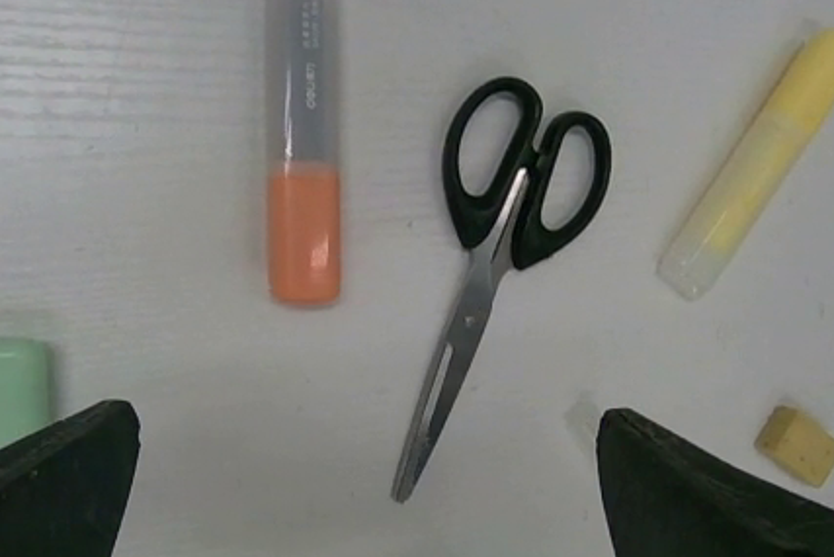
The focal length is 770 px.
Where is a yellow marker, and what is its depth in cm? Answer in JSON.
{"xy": [821, 71], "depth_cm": 29.4}
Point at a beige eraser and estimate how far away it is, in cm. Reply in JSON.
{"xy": [792, 438], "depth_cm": 31.9}
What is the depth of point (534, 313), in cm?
28.9
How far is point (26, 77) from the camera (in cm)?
22.9
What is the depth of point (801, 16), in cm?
30.8
